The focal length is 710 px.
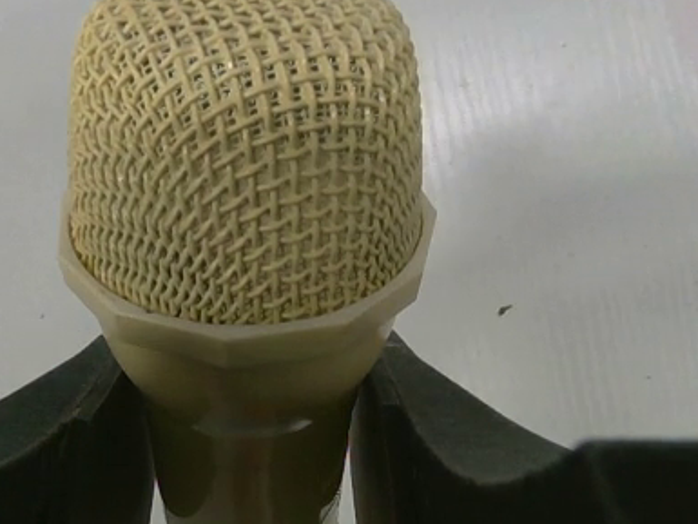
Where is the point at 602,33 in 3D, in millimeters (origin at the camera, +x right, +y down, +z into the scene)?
(86, -78, 244)

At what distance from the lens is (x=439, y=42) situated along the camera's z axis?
0.849 feet

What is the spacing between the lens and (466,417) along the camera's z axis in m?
0.09

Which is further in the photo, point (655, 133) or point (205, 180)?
point (655, 133)

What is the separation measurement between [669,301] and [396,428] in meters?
0.20

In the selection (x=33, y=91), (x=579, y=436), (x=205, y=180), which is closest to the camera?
(x=205, y=180)

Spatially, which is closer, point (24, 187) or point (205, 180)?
point (205, 180)

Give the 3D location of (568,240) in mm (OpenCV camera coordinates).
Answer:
(76, -8, 256)

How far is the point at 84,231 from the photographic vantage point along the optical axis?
0.08 metres

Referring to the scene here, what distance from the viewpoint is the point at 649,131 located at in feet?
0.80

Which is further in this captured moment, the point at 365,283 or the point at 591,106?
the point at 591,106

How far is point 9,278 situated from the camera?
327 mm

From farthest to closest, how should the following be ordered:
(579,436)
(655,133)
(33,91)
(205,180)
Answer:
(33,91) > (579,436) > (655,133) > (205,180)

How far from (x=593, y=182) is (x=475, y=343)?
0.07 meters

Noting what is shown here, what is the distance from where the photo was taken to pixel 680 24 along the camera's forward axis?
0.24 metres

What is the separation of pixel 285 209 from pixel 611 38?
0.20 m

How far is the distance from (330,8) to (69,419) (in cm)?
5.7

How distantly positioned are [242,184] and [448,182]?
19.7 centimetres

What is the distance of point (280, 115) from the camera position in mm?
73

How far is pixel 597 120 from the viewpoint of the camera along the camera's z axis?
0.25 m

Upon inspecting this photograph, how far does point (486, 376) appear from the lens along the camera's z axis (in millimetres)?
270

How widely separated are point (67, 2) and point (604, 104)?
0.23 meters

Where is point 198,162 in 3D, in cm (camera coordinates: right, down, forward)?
(-1.6, -1.1, 7.3)
